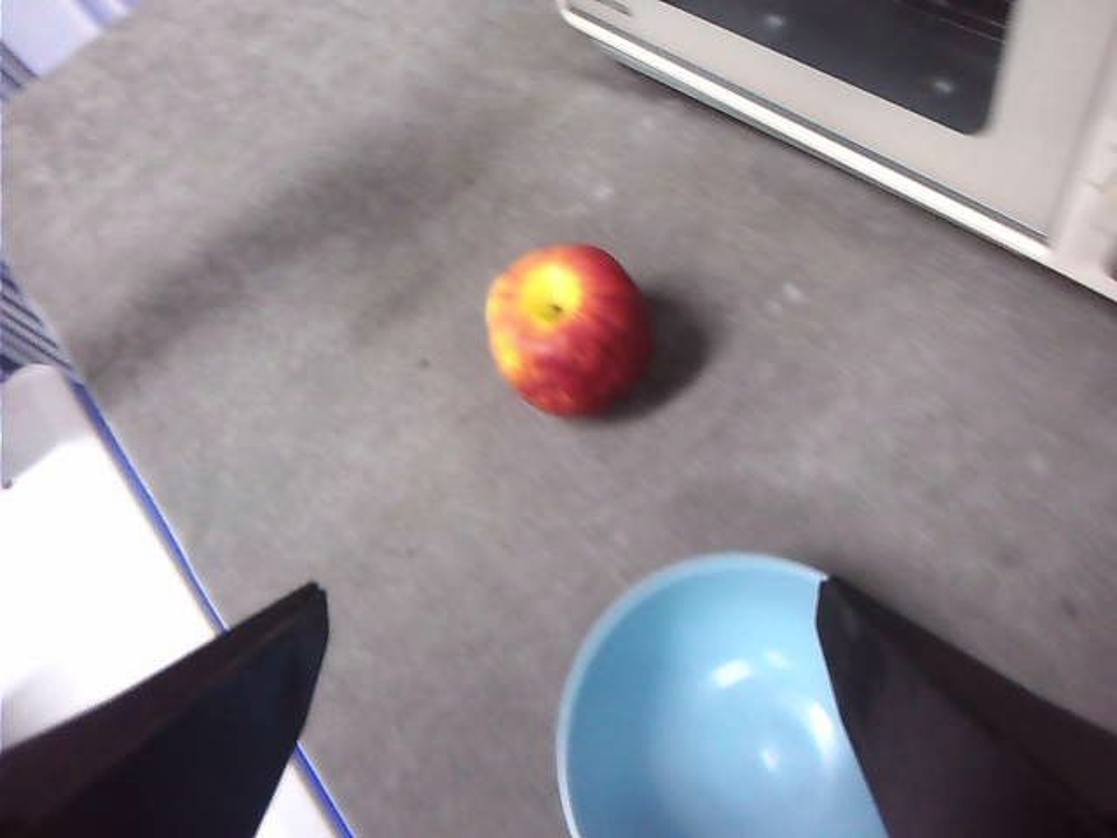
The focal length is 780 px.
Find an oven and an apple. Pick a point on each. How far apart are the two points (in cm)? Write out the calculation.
Oven: pixel (908, 89), depth ≈ 31.1 cm
Apple: pixel (568, 330), depth ≈ 32.6 cm
Offset in the image plane ≈ 16.3 cm
Depth offset = 32.6 − 31.1 = 1.5 cm
Total distance = √(offset in the image plane² + depth offset²) = √(16.3² + 1.5²) = 16.4 cm
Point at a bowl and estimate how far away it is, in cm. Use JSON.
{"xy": [716, 700], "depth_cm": 29.3}
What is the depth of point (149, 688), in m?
0.089
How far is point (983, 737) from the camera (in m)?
0.080
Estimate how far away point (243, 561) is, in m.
0.385
